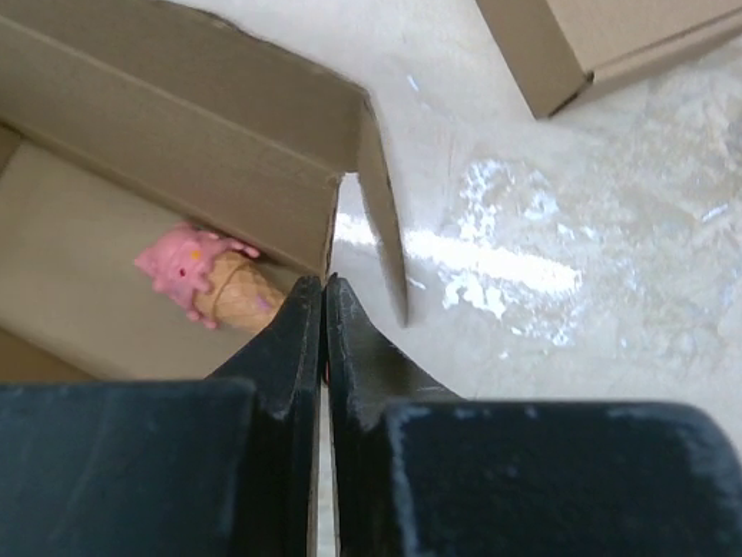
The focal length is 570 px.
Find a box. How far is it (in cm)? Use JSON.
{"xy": [17, 295], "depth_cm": 27.6}
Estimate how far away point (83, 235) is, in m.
0.278
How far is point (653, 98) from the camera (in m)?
0.279
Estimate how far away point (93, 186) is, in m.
0.280
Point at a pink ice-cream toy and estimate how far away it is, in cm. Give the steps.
Position in the image: (208, 274)
Edge pixels: (190, 319), (230, 239)
Apparent size = √((230 − 190)² + (319 − 239)²) = 89 px
True size ≈ 3.9 cm
Distance = focal length × true size ÷ apparent size = 570 × 3.9 ÷ 89 = 25.0 cm
